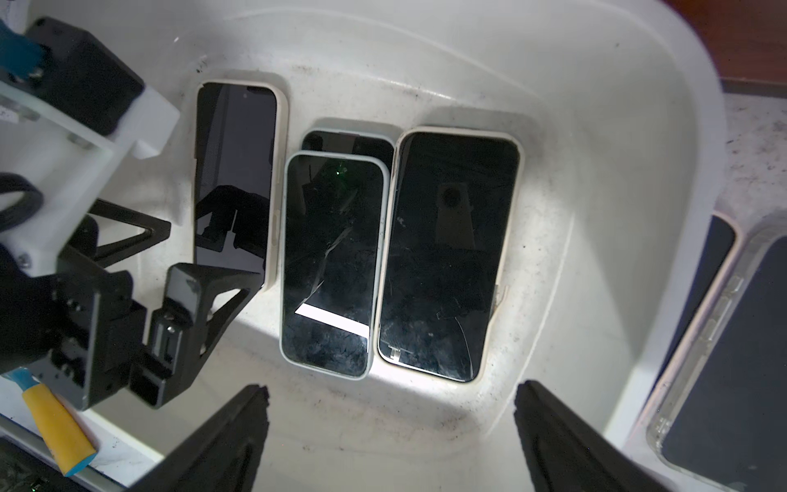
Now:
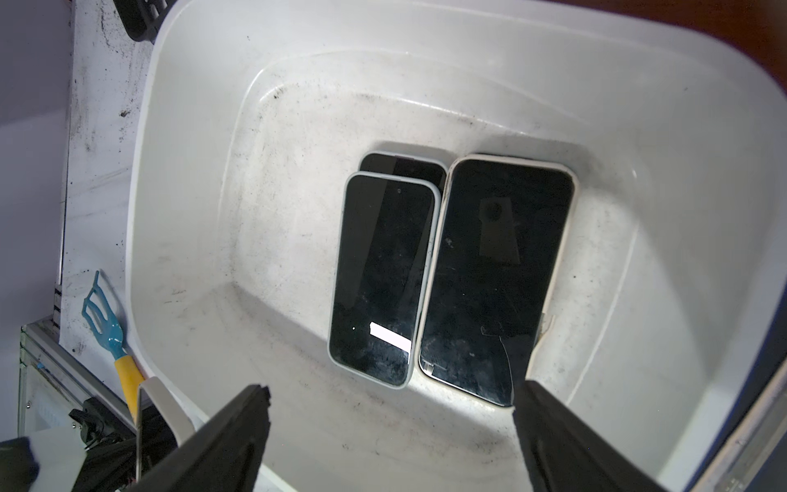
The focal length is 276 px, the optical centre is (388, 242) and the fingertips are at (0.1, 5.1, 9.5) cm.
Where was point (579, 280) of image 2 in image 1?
[528, 249]
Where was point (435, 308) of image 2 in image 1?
[391, 291]
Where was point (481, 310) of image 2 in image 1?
[436, 289]
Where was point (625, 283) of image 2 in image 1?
[569, 248]
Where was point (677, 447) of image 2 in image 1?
[620, 399]
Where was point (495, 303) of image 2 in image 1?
[450, 280]
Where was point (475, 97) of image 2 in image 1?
[420, 66]
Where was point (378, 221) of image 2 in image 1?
[324, 204]
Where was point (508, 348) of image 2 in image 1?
[464, 324]
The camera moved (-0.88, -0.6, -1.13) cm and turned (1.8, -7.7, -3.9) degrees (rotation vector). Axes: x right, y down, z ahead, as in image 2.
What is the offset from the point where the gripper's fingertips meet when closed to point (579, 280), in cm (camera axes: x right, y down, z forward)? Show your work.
In image 1: (528, 249)
Lens distortion: small, but non-square pixels can throw off triangulation
Depth by eye ≈ 18.3 cm
Right of the camera ≈ 12.7 cm
Down from the camera ≈ 2.3 cm
Offset = (right, down, depth) − fingertips = (12.7, 2.3, 18.3) − (0.1, 5.1, 9.5) = (12.6, -2.8, 8.8) cm
Between the fingers? no
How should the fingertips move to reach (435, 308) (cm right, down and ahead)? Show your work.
In image 1: (391, 291)
Lens distortion: small
Without the rotation = (391, 291) rotated by (-1.8, 7.7, 3.9) degrees = (425, 302)
Disparity in x = 425 − 435 = -10 px
Pixels from centre = 425 − 388 = 37 px
Depth = (focal length × move right − pixels from centre × move ahead) ÷ disparity = (276 × (-0.88) − 37 × (-1.13)) ÷ (-10) = (-242.88 − (-41.81)) ÷ (-10) = -201.07 ÷ (-10) = 20.1 cm
Right of the camera ≈ 3.4 cm
Down from the camera ≈ 4.4 cm
Offset = (right, down, depth) − fingertips = (3.4, 4.4, 20.1) − (0.1, 5.1, 9.5) = (3.3, -0.7, 10.6) cm
Between the fingers? no
